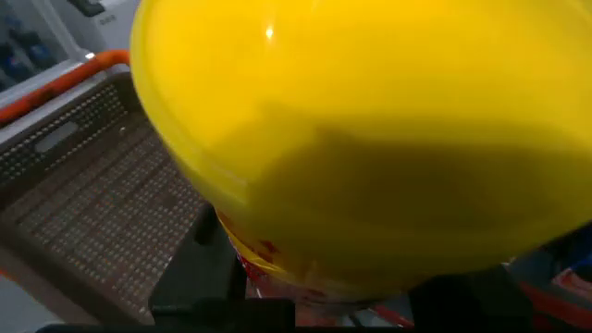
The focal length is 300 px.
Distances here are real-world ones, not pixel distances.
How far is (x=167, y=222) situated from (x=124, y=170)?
0.146 m

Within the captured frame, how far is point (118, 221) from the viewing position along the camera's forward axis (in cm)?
48.1

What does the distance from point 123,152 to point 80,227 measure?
0.149m

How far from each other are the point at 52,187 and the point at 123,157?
124 millimetres

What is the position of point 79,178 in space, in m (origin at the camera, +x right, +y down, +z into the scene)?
(-0.377, 0.016, 0.534)

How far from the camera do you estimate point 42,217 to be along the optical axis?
49.6cm

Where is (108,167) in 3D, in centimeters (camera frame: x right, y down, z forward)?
(-33.0, -0.3, 54.3)

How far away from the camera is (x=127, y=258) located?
44.1 centimetres

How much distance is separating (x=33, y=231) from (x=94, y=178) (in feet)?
0.379

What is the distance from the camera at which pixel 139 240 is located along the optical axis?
1.502 ft

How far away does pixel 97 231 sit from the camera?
0.472m

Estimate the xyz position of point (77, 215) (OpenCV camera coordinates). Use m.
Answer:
(-0.351, 0.075, 0.493)

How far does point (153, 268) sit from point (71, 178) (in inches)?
9.99

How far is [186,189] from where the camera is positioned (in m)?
0.505

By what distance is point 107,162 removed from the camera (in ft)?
1.803

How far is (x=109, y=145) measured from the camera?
1.880ft

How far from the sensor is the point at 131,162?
0.546 metres
